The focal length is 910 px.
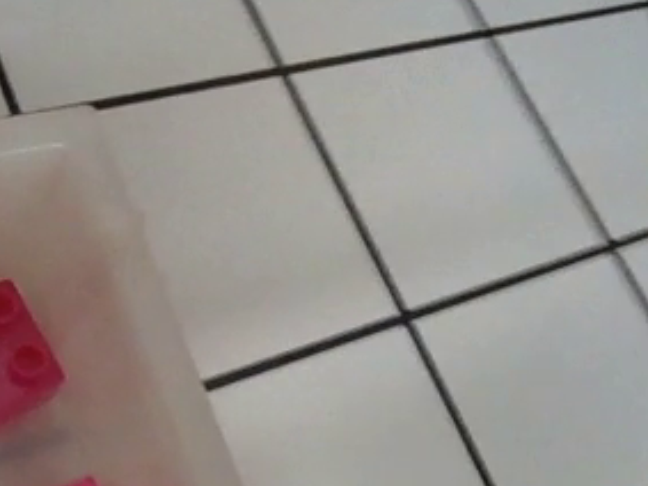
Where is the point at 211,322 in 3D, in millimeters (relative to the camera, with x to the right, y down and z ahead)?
(-35, 24, 276)

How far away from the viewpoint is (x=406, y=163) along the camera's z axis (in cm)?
33.7

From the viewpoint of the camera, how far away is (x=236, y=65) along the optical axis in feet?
1.066

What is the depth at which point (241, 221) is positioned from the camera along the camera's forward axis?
0.297 m

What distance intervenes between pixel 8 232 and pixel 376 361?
0.131 metres

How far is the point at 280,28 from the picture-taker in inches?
13.45

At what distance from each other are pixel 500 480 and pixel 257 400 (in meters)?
0.083

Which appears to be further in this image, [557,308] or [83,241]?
[557,308]

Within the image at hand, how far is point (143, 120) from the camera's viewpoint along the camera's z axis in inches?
11.73

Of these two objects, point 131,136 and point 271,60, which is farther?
point 271,60

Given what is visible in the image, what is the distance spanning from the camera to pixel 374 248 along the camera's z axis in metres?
0.315

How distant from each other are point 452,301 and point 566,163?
0.089 metres

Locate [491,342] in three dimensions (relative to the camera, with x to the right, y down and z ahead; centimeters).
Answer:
(5.6, 3.4, 31.7)

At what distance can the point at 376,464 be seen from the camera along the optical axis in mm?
278

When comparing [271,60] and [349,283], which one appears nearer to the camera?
[349,283]

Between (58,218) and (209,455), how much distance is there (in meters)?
0.067

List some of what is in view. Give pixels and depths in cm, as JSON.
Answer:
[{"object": "white bin", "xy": [152, 303], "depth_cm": 18.6}]

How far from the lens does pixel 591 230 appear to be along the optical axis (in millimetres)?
360
